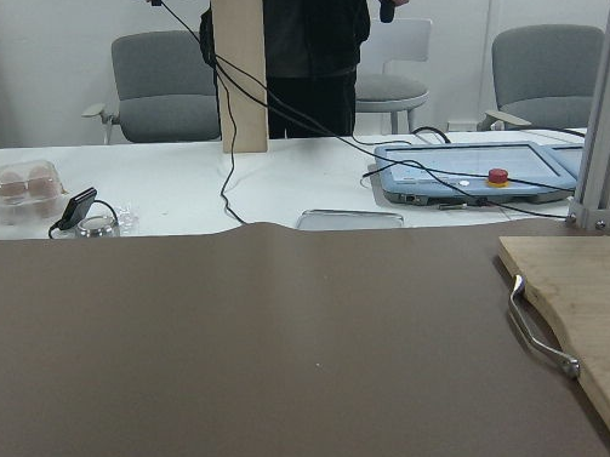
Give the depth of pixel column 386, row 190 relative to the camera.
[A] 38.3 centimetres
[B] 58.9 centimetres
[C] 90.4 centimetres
[C]
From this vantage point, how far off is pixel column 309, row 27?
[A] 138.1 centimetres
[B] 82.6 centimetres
[A]
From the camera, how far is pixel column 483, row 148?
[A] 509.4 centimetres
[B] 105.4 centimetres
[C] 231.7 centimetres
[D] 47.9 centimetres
[B]
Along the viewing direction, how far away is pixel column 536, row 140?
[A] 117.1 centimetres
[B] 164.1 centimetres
[A]
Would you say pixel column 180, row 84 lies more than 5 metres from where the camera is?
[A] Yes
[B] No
[B]
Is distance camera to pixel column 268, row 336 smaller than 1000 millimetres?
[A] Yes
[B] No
[A]
